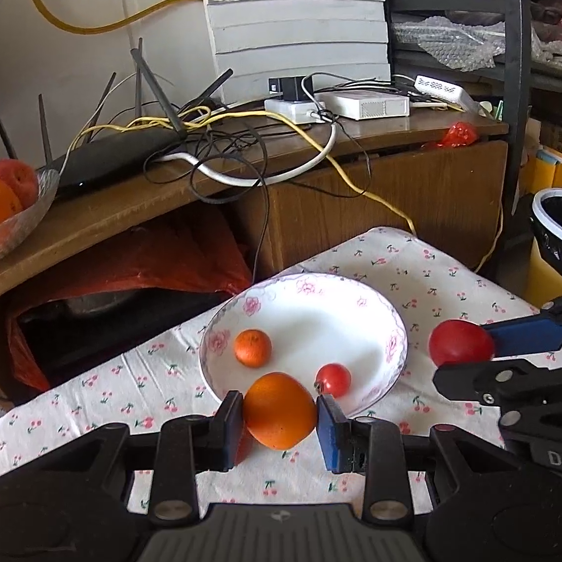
(1) The red tomato located at x=456, y=341 lands on which side, right or left, if the image is flipped side-to-side?
A. left
B. right
Solution: A.
(2) Printed on a clear overhead transparency and flipped over, which side of the red tomato located at x=456, y=341 would the small orange located at x=278, y=410 show up on, left or right?
A. right
B. left
Solution: A.
